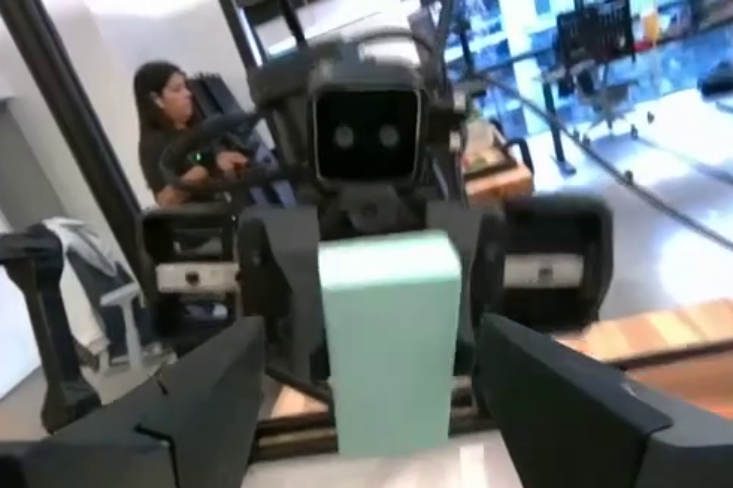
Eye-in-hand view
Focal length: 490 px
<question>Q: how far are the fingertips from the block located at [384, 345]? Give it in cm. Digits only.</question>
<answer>0.5</answer>
